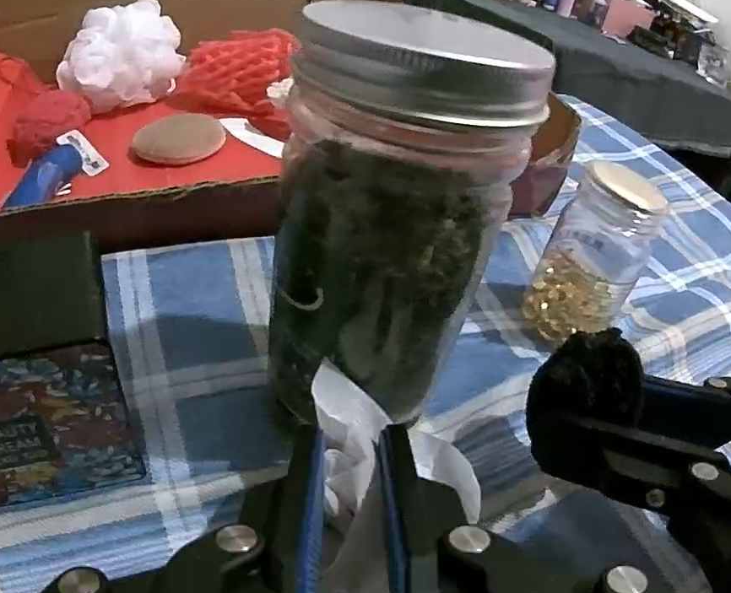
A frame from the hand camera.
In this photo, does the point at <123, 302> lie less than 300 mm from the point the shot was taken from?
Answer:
yep
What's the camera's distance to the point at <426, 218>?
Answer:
10.5 cm
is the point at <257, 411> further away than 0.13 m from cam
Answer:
yep
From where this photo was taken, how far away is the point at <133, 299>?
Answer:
18.6 cm
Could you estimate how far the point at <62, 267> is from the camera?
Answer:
11.0 cm
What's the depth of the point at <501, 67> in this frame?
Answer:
8.4 cm
